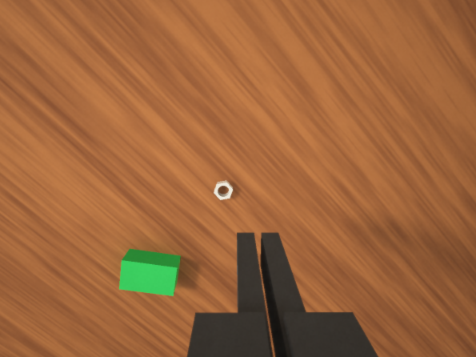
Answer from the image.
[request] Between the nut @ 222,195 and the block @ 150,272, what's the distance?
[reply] Approximately 3.2 inches.
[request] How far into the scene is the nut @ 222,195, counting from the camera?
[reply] Around 8.4 inches.
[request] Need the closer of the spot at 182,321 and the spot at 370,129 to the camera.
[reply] That would be the spot at 370,129.
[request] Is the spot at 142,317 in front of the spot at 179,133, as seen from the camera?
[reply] No
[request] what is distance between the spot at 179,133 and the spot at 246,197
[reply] Just about 2.8 inches.
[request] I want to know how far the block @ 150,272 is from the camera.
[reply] Somewhere near 8.3 inches.
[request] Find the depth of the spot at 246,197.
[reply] Roughly 8.6 inches from the viewpoint.
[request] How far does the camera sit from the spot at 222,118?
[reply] 8.0 inches from the camera.
